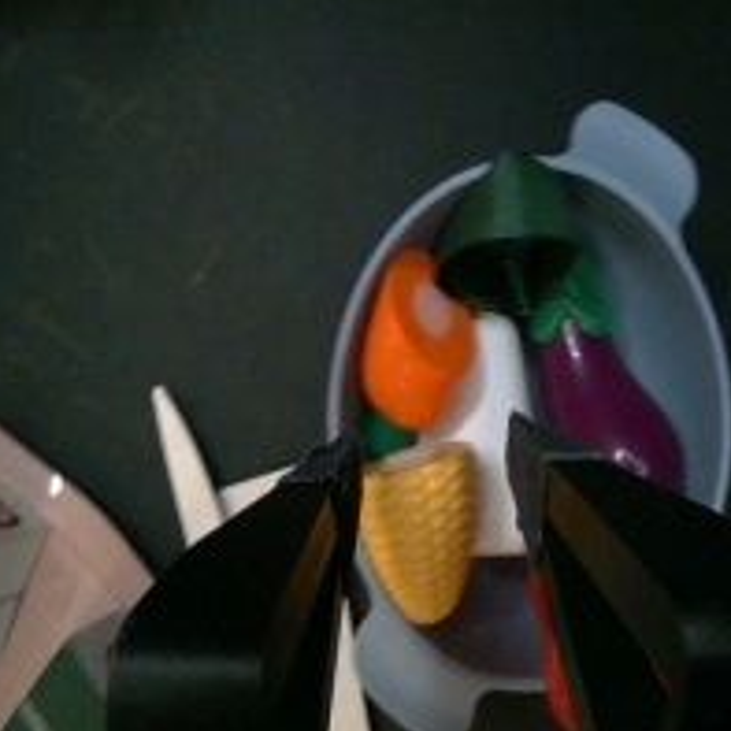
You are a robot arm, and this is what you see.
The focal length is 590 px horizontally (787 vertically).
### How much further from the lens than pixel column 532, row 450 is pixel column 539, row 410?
0.09 m

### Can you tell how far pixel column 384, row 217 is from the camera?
0.23 m

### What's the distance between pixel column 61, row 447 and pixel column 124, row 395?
0.03 m

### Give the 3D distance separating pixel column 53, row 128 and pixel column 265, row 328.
0.11 m

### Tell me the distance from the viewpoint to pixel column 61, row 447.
0.24 m

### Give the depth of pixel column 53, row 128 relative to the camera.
0.25 m

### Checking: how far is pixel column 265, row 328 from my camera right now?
0.23 m

